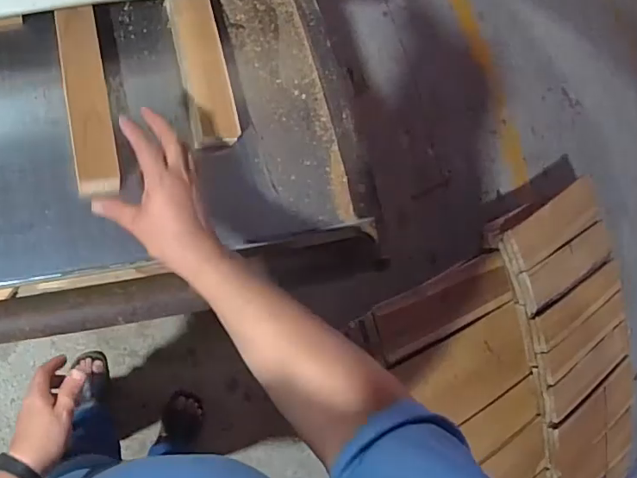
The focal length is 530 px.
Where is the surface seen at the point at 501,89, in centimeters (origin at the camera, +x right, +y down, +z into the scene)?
(84.9, -61.6, 219.0)

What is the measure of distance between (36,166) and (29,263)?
0.127 m

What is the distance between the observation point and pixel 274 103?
2.464 feet

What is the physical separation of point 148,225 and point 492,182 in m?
1.839

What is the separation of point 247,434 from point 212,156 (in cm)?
107.9

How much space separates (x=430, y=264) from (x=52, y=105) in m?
1.533

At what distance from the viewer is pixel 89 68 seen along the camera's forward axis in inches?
22.74

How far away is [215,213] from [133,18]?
0.307 m

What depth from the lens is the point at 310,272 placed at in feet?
3.263

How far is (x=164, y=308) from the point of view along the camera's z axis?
2.147 ft

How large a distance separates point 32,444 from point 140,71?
0.499 metres

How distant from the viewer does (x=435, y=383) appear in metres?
1.396

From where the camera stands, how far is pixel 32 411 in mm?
482

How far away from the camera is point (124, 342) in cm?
136.6

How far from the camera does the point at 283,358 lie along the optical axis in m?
0.464

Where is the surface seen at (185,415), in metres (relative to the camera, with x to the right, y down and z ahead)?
(-0.340, 0.486, 1.367)

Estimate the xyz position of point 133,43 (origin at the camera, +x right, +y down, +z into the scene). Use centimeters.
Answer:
(-24.4, -27.4, 67.1)

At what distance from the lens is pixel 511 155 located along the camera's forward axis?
7.119ft
